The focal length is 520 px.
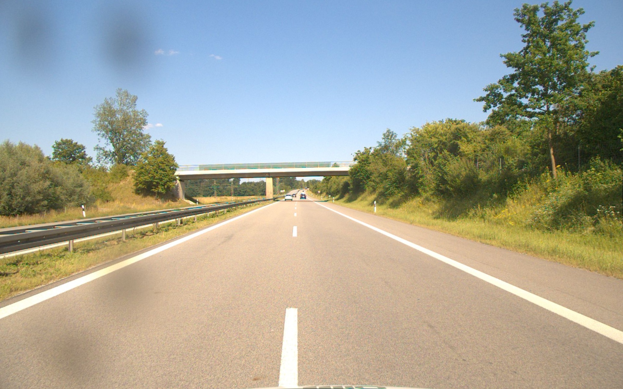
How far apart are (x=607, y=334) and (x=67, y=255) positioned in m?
10.6

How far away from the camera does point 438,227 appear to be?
78.3 ft

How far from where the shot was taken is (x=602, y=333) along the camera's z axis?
580cm

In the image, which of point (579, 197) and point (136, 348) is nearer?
point (136, 348)

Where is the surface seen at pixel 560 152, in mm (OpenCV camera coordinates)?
(12942, -1952, 27765)

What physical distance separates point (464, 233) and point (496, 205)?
9.77m

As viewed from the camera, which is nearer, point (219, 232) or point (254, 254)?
point (254, 254)

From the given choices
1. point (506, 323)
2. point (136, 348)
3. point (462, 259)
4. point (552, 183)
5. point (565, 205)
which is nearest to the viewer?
point (136, 348)

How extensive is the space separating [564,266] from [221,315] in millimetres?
7989

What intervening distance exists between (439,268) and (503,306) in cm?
367

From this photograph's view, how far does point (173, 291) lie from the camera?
8.12m

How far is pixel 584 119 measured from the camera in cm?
2555

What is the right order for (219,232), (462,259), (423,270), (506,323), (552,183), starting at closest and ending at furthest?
(506,323) < (423,270) < (462,259) < (219,232) < (552,183)

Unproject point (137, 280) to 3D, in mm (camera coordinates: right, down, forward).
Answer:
(-3130, 1480, 9163)

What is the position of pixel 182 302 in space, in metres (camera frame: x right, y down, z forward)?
(-1.89, 1.49, 7.37)

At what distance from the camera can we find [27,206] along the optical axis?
187 feet

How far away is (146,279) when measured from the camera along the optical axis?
919cm

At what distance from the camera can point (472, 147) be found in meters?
45.2

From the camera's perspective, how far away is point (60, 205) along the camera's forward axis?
65761 millimetres

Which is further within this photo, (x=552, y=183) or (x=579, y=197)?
(x=552, y=183)

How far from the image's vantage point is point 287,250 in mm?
14108

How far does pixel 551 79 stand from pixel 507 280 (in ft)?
63.7

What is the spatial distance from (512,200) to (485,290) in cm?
2130
